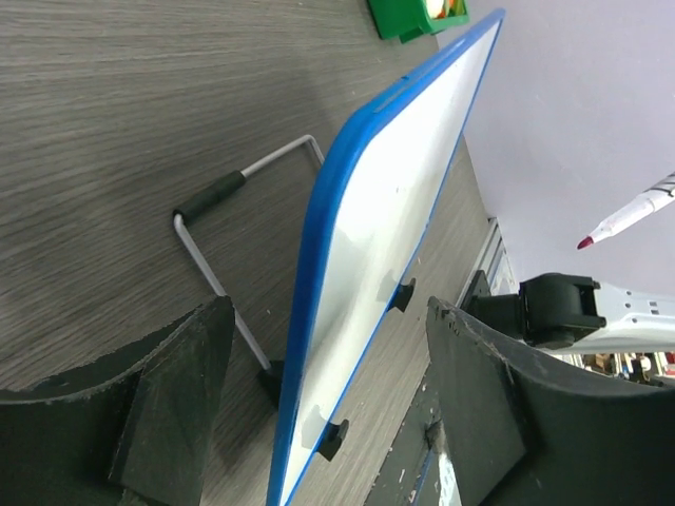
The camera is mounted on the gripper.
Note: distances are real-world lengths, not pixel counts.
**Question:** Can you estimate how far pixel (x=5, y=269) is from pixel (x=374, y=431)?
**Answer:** 11.0 inches

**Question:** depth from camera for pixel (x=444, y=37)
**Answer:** 27.7 inches

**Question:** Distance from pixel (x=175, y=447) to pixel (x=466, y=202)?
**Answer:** 25.3 inches

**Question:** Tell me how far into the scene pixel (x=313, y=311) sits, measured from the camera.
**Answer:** 4.0 inches

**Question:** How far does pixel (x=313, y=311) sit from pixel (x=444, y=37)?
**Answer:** 29.1 inches

